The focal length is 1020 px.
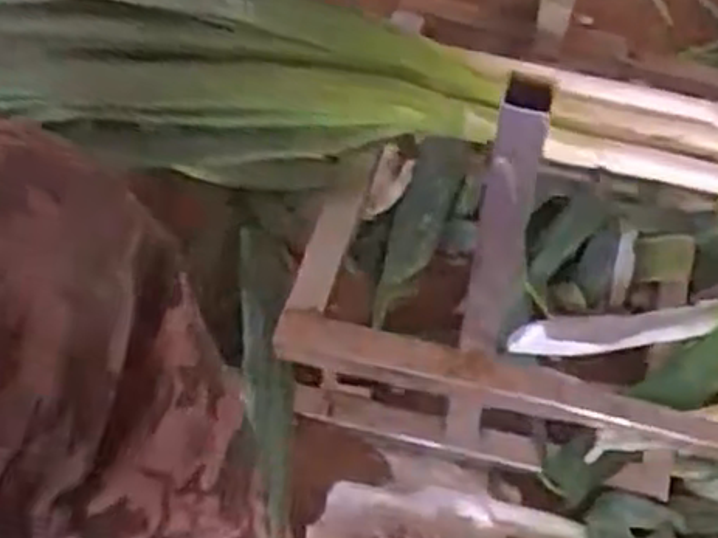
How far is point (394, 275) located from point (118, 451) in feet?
1.812

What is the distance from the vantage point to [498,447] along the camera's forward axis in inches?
33.35

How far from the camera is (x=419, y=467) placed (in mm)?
867

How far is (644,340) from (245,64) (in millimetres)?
417

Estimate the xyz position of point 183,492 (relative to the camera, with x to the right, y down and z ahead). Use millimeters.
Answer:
(-73, 94, 459)

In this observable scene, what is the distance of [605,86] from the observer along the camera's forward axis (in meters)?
0.812

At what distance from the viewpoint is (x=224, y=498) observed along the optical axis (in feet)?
1.568

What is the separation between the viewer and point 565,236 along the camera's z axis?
0.941m

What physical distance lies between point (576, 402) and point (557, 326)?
212 mm

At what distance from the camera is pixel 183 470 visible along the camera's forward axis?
458 millimetres

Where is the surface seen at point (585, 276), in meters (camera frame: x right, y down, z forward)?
(0.210, 0.008, 0.935)

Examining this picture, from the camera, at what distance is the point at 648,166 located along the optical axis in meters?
0.772

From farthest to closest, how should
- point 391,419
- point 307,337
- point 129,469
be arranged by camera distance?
1. point 391,419
2. point 307,337
3. point 129,469

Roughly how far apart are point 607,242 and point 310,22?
35.1cm

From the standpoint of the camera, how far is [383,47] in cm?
77.2

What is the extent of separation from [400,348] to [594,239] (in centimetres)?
31.9

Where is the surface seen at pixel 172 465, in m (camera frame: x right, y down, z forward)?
(-0.077, 0.082, 0.451)

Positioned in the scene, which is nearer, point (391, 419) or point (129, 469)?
point (129, 469)

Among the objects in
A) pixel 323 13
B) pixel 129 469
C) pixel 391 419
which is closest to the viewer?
pixel 129 469

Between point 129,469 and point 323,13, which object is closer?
point 129,469

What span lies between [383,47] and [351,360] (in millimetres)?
241

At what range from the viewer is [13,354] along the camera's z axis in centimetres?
43.3

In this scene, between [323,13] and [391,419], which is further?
[391,419]
